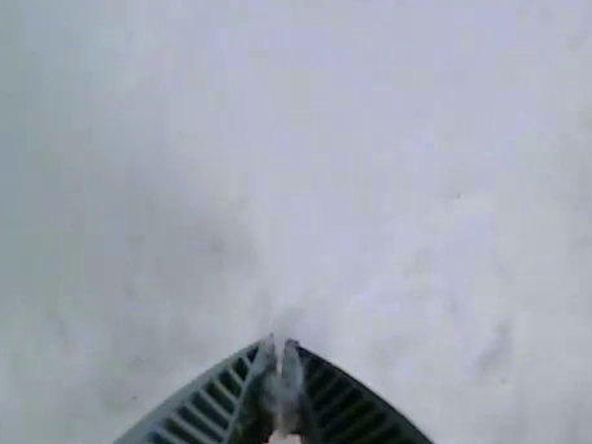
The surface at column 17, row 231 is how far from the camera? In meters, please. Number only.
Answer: 0.149
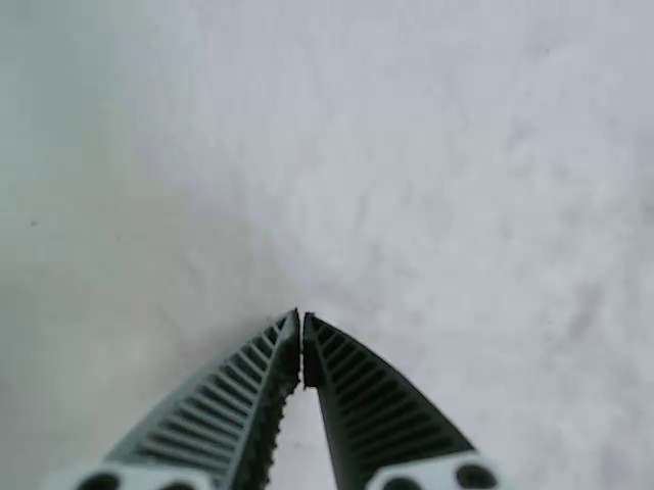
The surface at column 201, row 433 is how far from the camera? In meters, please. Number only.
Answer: 0.087
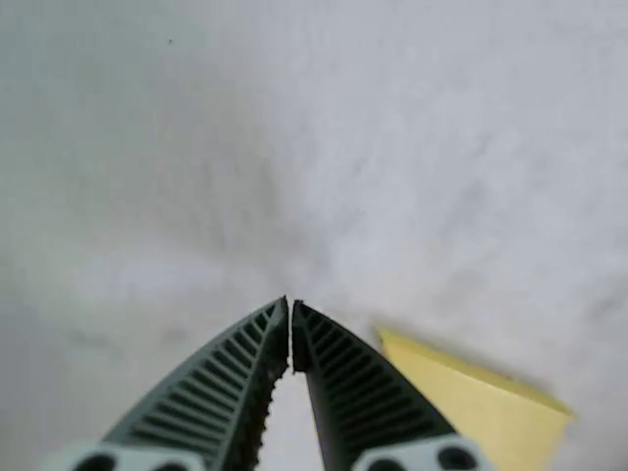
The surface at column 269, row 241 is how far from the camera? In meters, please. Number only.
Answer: 0.132
